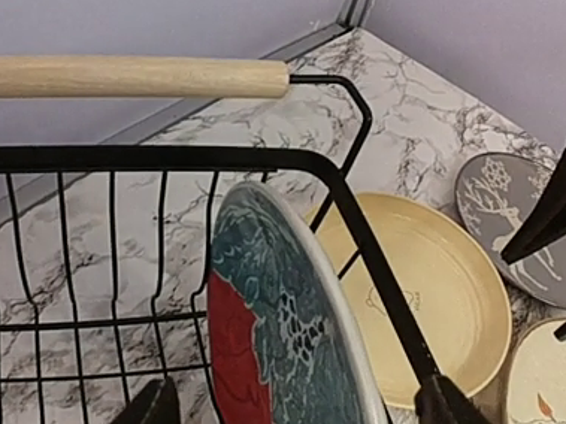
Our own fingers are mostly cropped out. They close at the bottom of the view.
(1) How far should you strafe to line up with the pale yellow plate at (x=456, y=294) in m?
Solution: right 0.137 meters
(2) what's the forward distance to the pale yellow plate at (x=456, y=294) from the fingertips along the gripper's axis
(in m)
Solution: 0.256 meters
